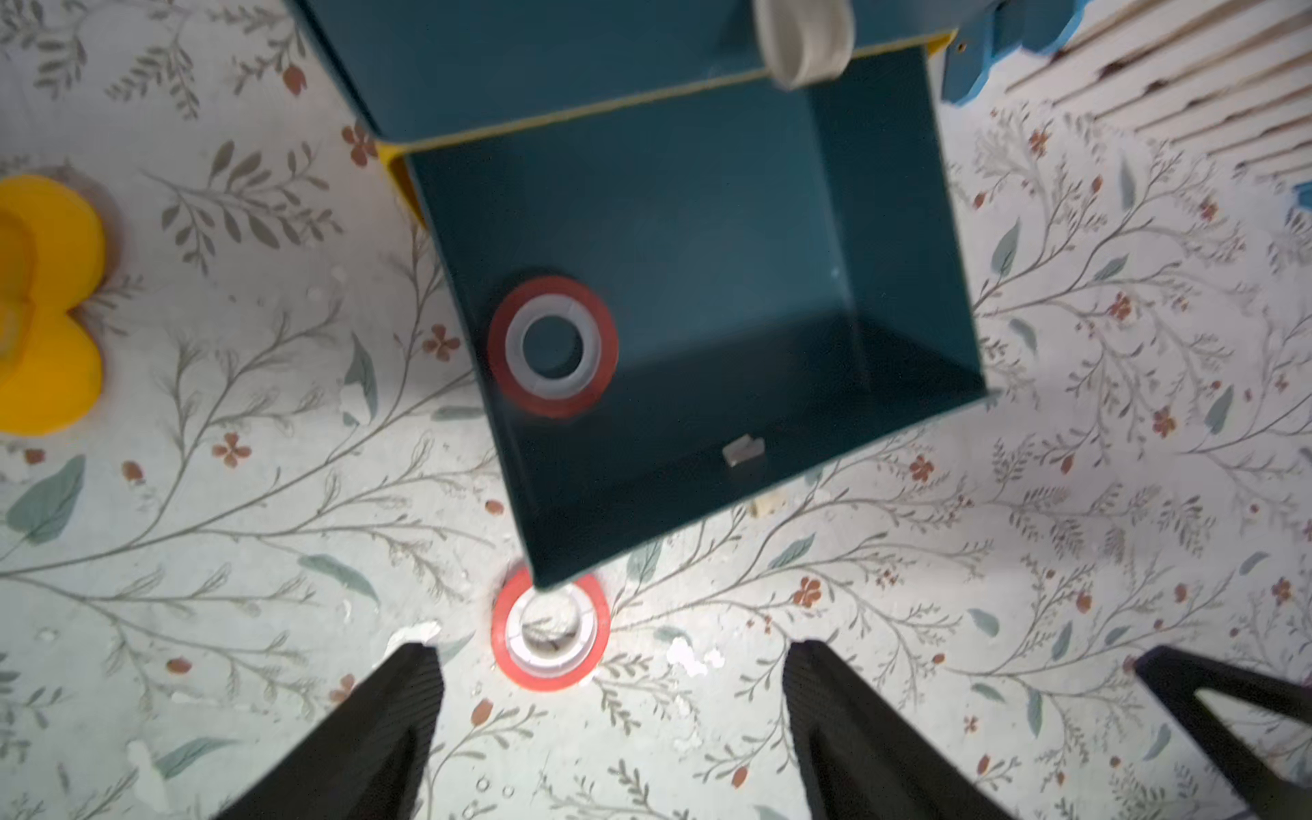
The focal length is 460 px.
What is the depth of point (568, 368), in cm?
20.2
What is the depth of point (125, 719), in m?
0.173
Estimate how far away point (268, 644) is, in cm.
18.2
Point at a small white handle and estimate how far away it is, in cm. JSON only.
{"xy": [803, 29], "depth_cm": 8.5}
